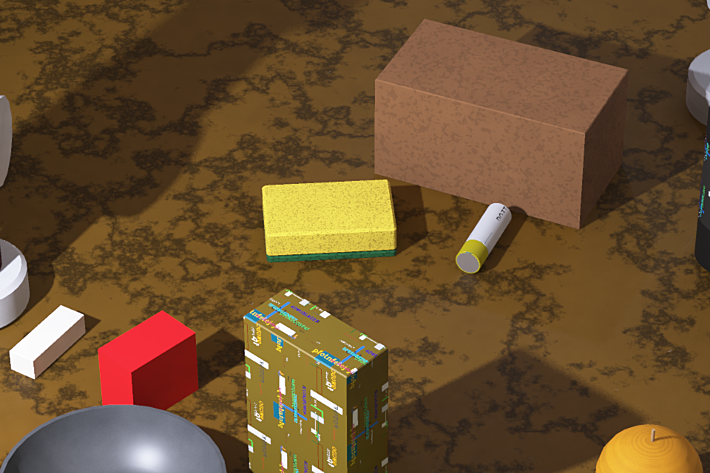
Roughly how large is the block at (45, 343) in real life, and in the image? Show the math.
Actual span ≈ 6.8 cm
Opposite edges: (16, 370), (79, 313)
Span in the image = √((79 − 16)² + (370 − 313)²) = 85 px
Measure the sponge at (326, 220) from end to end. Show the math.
Actual span ≈ 10.4 cm
Opposite edges: (264, 224), (394, 217)
Span in the image = √((394 − 264)² + (224 − 217)²) = 130 px
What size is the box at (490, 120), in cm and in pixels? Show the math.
Actual span ≈ 21.5 cm
Opposite edges: (375, 92), (622, 154)
Span in the image = √((622 − 375)² + (154 − 92)²) = 255 px
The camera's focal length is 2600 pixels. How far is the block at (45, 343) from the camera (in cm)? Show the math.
Distance from the camera = focal length × actual span / span in the image = 2600 × 6.8 / 85 = 208.0 cm
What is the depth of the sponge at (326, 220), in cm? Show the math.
Distance from the camera = focal length × actual span / span in the image = 2600 × 10.4 / 130 = 208.0 cm
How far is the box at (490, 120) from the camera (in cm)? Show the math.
Distance from the camera = focal length × actual span / span in the image = 2600 × 21.5 / 255 = 219.2 cm
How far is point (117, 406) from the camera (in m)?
1.870
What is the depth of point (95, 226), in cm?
211.2
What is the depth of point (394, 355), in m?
1.984
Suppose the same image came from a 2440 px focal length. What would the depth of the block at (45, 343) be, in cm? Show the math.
Distance from the camera = focal length × actual span / span in the image = 2440 × 6.8 / 85 = 195.2 cm
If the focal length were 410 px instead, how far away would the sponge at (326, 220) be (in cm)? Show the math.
Distance from the camera = focal length × actual span / span in the image = 410 × 10.4 / 130 = 32.8 cm
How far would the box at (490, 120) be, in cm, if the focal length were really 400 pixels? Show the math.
Distance from the camera = focal length × actual span / span in the image = 400 × 21.5 / 255 = 33.7 cm
